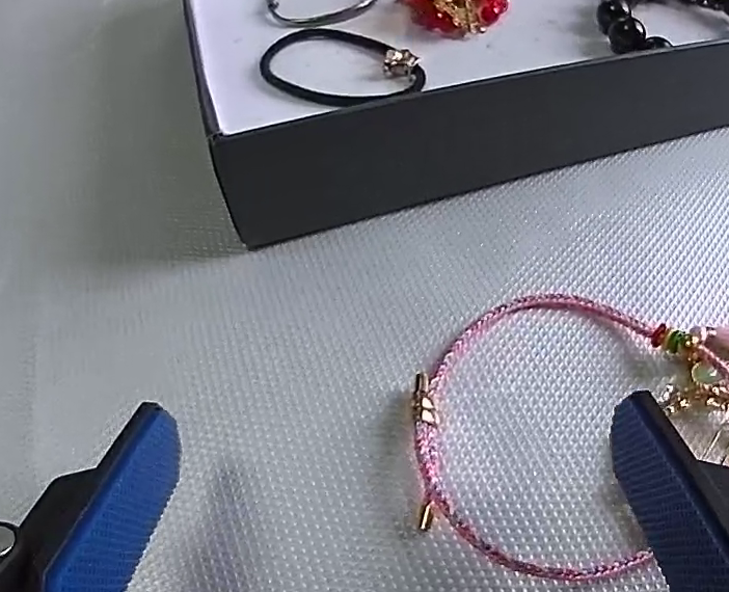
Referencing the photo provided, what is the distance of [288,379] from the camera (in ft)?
0.498

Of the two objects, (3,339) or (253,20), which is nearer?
(3,339)

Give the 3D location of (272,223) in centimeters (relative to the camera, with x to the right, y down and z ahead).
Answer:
(-2.4, -1.9, 16.7)

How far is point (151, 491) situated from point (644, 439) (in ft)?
0.280

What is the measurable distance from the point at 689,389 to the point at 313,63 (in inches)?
6.56

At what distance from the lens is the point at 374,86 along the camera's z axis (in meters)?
0.211

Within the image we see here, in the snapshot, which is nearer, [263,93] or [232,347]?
[232,347]

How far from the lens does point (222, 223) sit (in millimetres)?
182

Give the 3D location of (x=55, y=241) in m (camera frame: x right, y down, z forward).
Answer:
(-0.096, -0.015, 0.181)

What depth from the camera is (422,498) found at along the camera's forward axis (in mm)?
133

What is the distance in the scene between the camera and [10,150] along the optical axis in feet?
0.686

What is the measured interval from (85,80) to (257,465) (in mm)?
178

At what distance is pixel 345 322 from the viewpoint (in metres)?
0.160

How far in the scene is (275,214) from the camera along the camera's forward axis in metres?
0.165

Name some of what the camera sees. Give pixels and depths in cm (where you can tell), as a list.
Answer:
- shallow dark grey box (501, 146): 17.0 cm
- black hair tie (340, 69)
- pink cord bracelet (501, 437)

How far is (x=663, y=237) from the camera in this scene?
6.72 inches

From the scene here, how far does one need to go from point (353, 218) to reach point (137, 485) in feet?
0.330

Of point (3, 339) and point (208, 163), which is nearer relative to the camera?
point (3, 339)
